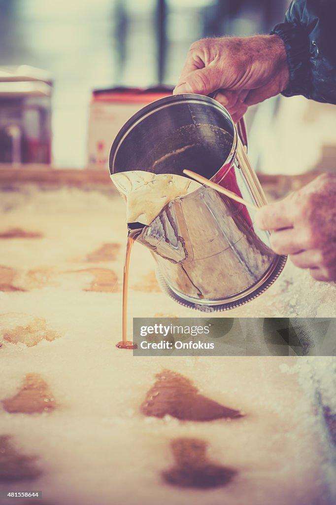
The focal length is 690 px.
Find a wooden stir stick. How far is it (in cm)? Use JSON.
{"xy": [219, 188], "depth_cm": 51.2}
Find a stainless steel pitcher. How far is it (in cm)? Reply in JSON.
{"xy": [200, 217], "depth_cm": 53.5}
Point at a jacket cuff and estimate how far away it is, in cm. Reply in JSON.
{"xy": [296, 57], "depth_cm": 67.3}
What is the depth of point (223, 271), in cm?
56.5
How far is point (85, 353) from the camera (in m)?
0.576
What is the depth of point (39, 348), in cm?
58.6
